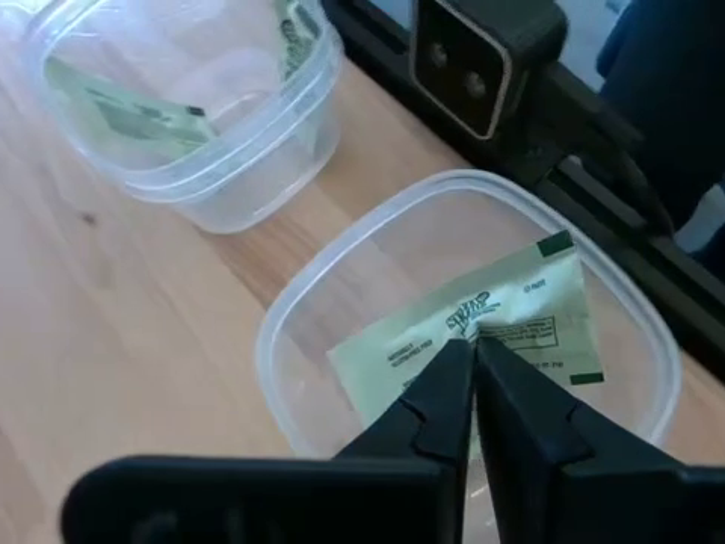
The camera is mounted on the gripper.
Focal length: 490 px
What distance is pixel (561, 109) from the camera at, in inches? 6.0in
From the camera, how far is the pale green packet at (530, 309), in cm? 11.0cm
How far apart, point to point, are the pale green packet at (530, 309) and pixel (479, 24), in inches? 3.6in
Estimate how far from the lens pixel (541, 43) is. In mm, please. 140mm
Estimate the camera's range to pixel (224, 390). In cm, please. 17.5cm
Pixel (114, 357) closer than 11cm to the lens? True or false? false
